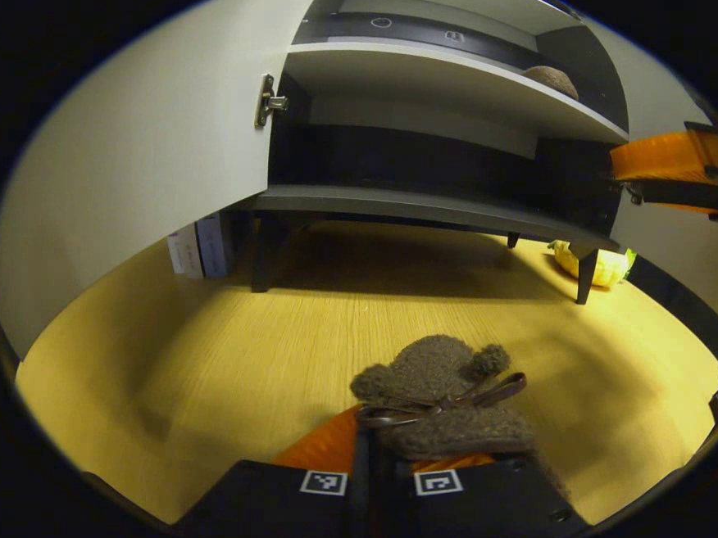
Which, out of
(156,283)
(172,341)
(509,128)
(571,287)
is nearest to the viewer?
(172,341)

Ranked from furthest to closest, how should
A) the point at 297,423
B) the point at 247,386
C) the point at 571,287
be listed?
the point at 571,287
the point at 247,386
the point at 297,423

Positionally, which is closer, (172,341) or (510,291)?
(172,341)

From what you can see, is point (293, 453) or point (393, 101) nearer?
point (293, 453)

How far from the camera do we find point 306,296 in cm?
30.3

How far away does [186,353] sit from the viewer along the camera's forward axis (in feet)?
0.642

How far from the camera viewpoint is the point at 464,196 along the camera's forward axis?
1.124 feet

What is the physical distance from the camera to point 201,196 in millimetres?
135

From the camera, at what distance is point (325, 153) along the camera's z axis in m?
0.481

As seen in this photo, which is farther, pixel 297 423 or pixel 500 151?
pixel 500 151

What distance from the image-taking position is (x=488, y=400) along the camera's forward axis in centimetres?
10.1

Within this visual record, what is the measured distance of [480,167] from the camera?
0.471m

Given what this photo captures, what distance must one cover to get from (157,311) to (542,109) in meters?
0.601

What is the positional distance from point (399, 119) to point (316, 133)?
0.549 feet

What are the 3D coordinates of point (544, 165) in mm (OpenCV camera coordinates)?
(386, -259, 413)

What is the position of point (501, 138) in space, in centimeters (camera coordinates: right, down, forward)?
(29.6, -32.6, 43.7)

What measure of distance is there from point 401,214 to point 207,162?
0.173 metres

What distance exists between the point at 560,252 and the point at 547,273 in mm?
83

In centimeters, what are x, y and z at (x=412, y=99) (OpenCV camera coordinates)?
(9.2, -36.7, 39.0)

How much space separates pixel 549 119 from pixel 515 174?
20.3 cm

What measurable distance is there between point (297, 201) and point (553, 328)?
1.123 feet

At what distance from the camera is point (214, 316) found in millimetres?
250

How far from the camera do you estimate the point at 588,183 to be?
0.286 meters
